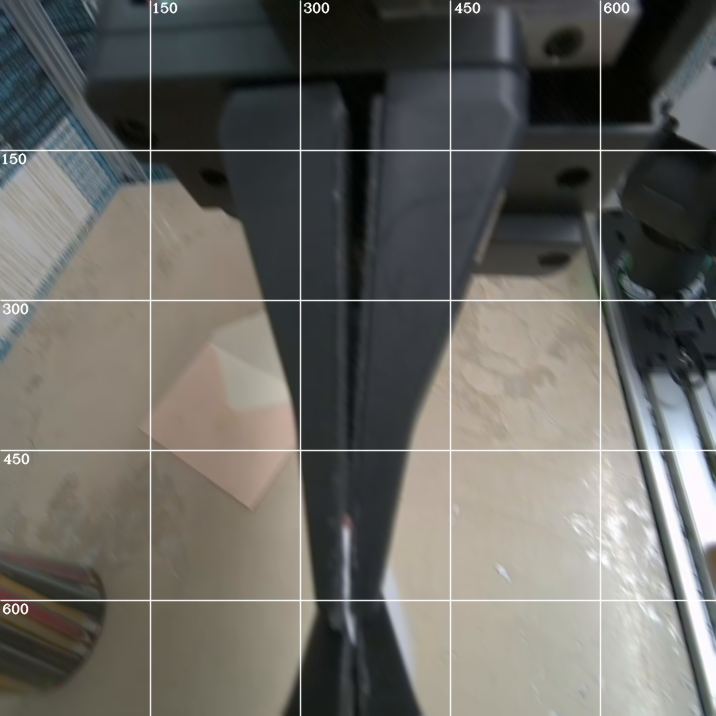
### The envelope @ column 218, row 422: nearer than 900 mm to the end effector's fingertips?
yes

